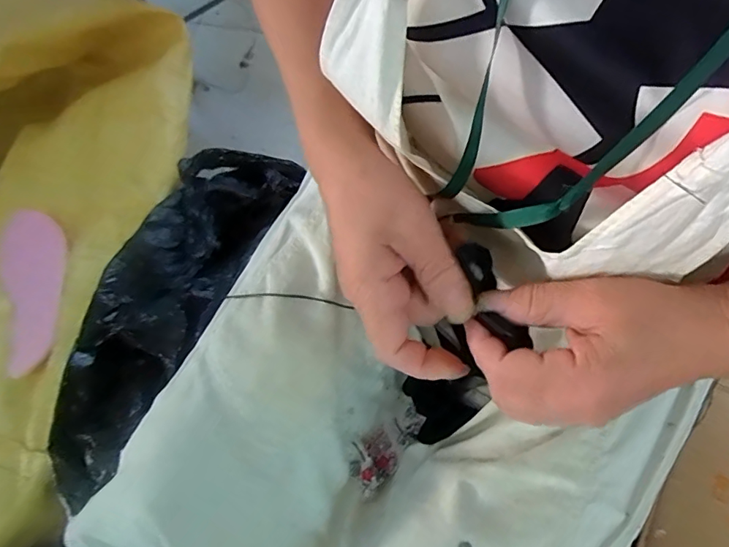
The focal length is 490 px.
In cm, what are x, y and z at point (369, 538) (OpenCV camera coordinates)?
(0.4, 17.9, 33.1)

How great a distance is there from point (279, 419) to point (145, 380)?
11.86 inches

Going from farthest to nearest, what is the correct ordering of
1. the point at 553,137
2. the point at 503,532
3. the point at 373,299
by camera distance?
the point at 503,532 → the point at 373,299 → the point at 553,137

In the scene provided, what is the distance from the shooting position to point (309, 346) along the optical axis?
0.34 m

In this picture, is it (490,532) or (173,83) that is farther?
(173,83)

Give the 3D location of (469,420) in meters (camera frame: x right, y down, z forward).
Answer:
(0.073, 0.102, 0.335)

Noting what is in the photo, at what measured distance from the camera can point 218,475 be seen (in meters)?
0.32

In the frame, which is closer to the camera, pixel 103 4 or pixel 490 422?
pixel 490 422

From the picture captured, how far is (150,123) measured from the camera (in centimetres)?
74.4

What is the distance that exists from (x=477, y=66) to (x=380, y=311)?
0.13 meters

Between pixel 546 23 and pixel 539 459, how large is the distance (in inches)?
9.79

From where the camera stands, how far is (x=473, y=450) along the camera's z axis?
1.052 feet

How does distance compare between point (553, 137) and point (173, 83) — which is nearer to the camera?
point (553, 137)

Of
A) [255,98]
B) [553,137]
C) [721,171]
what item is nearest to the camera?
[721,171]

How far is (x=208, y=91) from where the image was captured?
997 mm

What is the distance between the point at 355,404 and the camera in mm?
371

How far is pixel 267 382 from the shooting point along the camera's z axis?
1.067ft

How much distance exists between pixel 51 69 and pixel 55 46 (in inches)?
1.42

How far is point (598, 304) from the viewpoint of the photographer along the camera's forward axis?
0.23 meters

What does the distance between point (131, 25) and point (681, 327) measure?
93.1 cm

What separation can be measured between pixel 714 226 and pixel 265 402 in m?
0.27

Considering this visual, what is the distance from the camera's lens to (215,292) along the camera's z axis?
61.9 cm

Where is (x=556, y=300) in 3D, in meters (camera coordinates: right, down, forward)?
(0.098, 0.014, 0.243)
